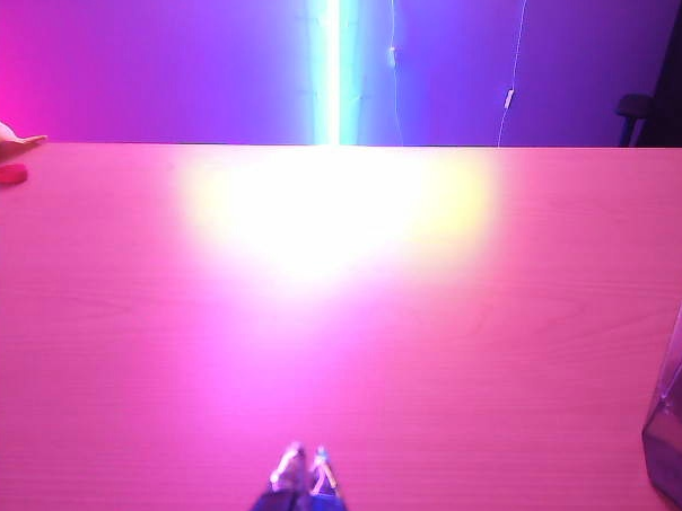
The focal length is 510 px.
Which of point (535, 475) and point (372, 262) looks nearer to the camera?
point (535, 475)

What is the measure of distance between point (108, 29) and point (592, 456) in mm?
1914

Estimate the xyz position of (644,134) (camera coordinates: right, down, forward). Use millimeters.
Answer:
(966, -385, 1616)

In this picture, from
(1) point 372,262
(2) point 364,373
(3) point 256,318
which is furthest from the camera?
(1) point 372,262

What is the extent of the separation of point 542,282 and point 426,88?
153.0 cm

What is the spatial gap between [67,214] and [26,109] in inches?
65.95

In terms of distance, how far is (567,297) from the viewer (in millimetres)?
392

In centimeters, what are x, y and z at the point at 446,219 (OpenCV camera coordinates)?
(10.6, -3.6, 51.1)

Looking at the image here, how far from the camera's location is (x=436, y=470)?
0.259 meters

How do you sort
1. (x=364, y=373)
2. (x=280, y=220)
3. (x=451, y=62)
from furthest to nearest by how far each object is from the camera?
(x=451, y=62)
(x=280, y=220)
(x=364, y=373)

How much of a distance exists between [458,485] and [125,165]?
1.820 ft

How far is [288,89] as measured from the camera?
181.7 centimetres

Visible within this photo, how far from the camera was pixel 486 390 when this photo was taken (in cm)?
30.7

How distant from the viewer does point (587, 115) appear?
1.835 meters

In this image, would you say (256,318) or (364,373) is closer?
(364,373)

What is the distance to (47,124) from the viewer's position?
1911 mm

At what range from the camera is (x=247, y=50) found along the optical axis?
1.753 meters

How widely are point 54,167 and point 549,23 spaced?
162.0 centimetres

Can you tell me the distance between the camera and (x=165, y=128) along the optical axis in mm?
1905

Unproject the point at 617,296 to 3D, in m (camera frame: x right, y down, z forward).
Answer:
(0.214, 0.032, 0.393)

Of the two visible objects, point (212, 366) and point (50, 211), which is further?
point (50, 211)

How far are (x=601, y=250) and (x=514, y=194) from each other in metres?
0.134

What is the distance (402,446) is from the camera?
27.3 centimetres
